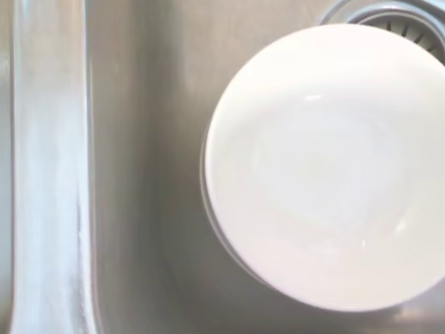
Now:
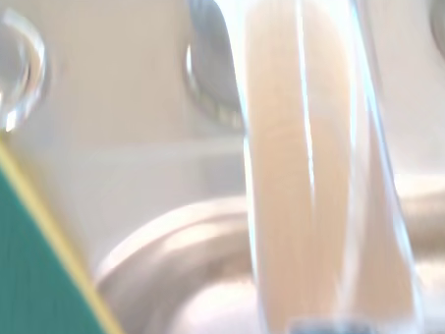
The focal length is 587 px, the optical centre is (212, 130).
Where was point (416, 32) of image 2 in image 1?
out of view
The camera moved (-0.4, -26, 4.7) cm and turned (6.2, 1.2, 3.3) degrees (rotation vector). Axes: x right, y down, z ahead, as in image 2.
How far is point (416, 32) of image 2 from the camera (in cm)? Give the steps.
Match in image 1: out of view, so can't triangulate
Estimated depth ≈ 29.8 cm
